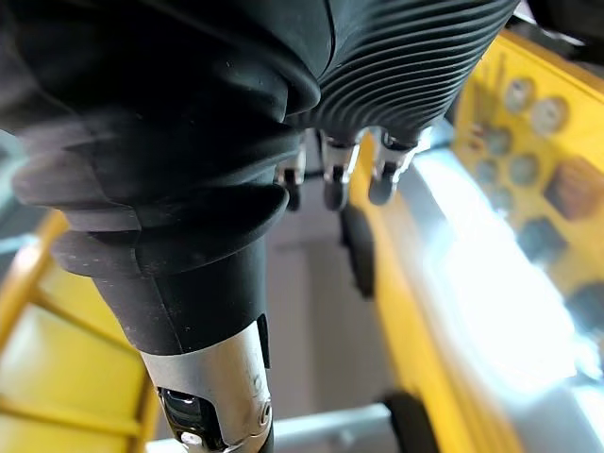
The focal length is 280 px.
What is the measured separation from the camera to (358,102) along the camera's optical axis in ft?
0.35

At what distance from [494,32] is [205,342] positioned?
126mm

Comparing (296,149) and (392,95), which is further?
(392,95)

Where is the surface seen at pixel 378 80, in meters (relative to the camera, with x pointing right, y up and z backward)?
(0.028, 0.053, -0.096)

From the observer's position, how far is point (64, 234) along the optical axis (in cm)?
6.8

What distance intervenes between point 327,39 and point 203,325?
0.08 m

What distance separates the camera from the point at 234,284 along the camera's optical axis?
0.08 metres

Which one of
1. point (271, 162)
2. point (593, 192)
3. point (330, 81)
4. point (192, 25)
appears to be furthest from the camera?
point (593, 192)

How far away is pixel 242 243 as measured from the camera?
0.225 ft

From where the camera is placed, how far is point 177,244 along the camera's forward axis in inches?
2.50

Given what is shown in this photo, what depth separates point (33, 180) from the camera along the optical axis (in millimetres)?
54

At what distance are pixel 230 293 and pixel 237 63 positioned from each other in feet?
0.18

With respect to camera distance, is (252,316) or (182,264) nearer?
(182,264)

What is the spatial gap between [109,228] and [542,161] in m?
0.85

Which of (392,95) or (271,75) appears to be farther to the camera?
(392,95)

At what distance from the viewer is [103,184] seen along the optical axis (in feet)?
0.17

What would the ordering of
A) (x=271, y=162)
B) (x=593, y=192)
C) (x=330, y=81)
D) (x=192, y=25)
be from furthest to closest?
(x=593, y=192) → (x=330, y=81) → (x=271, y=162) → (x=192, y=25)

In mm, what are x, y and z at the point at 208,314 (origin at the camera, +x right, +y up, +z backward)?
(-24, -21, -80)

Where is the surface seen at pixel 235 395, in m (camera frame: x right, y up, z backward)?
(-0.020, -0.053, -0.095)

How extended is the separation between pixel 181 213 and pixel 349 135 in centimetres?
9.8

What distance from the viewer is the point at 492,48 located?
2.367 feet

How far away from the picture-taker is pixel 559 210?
0.62m
